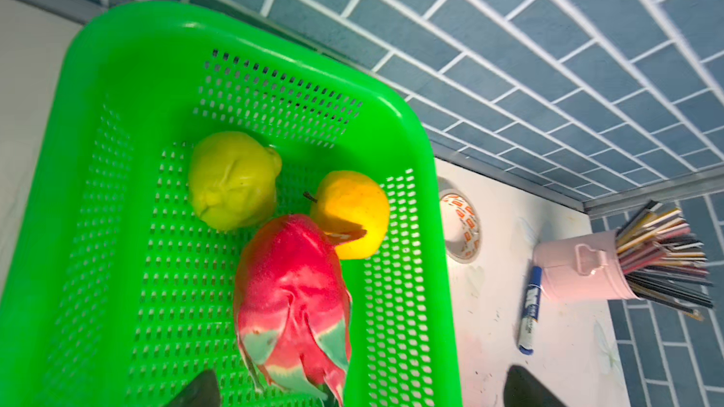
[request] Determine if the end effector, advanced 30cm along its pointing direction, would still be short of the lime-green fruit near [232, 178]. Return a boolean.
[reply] false
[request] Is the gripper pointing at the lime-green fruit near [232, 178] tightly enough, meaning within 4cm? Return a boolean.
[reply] false
